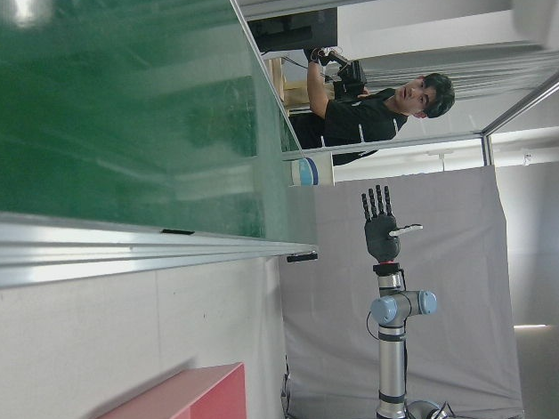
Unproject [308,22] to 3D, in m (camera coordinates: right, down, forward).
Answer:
(0.087, -0.565, 1.239)

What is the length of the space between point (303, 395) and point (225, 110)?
1.624 metres

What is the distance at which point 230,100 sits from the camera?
1.263 feet

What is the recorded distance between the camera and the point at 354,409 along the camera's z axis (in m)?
1.681

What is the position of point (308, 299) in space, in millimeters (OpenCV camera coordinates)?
(126, 391, 1787)

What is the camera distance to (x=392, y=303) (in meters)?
1.234

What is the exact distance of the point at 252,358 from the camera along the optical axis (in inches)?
47.17

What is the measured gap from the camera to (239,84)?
43.2 cm

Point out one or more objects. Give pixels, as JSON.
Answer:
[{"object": "person", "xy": [370, 111]}]

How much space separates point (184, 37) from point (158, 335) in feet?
1.619

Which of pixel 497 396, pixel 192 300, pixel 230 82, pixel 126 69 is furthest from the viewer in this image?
pixel 497 396

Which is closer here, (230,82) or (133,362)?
(230,82)

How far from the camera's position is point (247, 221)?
16.48 inches

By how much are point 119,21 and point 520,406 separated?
1.972 meters

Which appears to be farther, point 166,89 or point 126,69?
point 166,89

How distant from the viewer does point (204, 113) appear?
11.87 inches

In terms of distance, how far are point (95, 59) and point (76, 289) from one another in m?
0.360

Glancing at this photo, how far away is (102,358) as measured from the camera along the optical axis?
490mm
